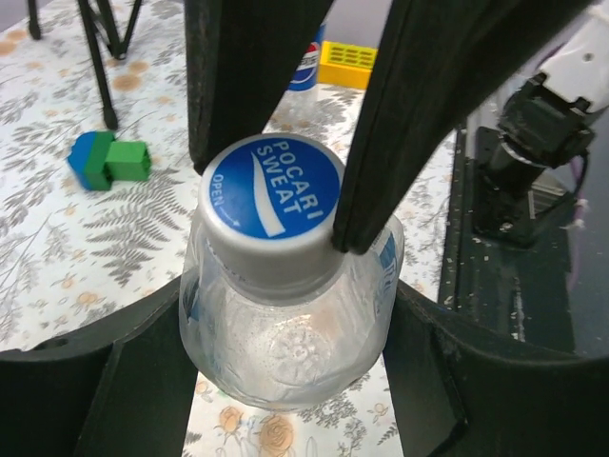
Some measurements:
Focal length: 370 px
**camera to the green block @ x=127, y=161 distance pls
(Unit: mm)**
405 millimeters

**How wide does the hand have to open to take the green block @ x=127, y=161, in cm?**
5 centimeters

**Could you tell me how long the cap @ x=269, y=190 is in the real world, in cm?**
3 centimeters

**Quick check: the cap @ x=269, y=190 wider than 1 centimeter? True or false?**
True

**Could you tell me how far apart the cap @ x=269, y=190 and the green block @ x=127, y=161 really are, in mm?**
388 millimeters

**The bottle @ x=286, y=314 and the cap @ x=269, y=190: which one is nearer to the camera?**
The cap

